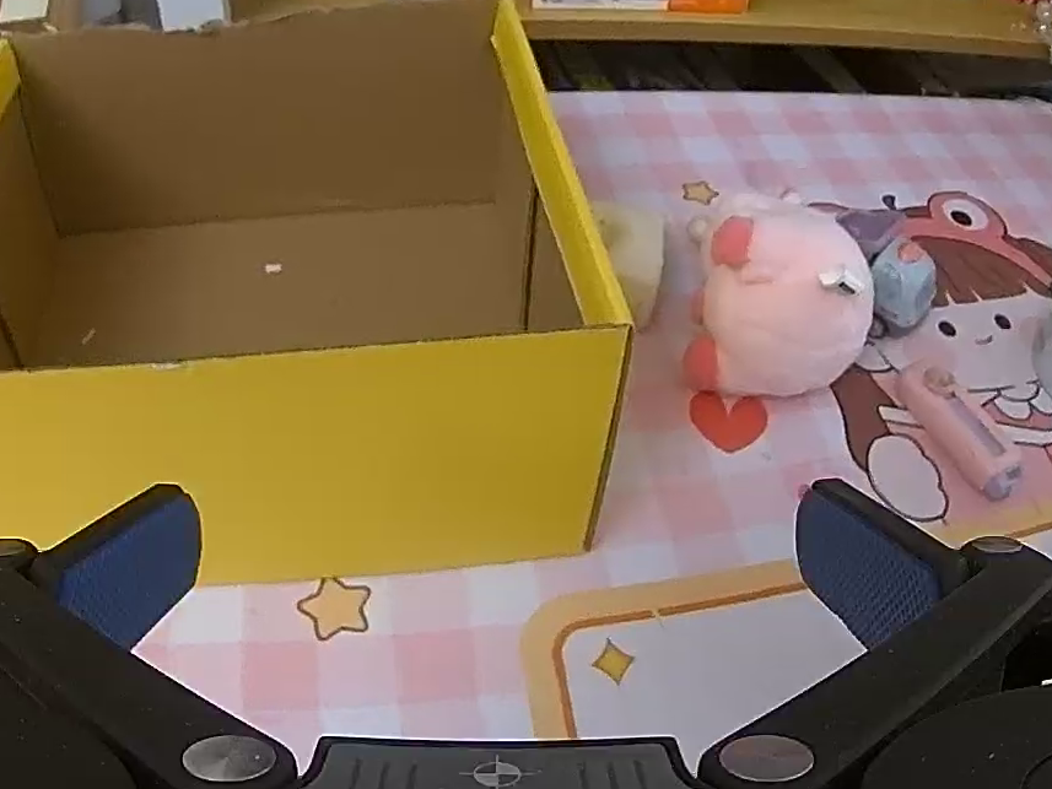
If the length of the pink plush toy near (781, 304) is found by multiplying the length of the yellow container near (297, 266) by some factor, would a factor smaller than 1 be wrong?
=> no
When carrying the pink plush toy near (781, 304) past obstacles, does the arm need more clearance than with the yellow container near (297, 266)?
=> no
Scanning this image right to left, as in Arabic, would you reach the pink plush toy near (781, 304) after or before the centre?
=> before
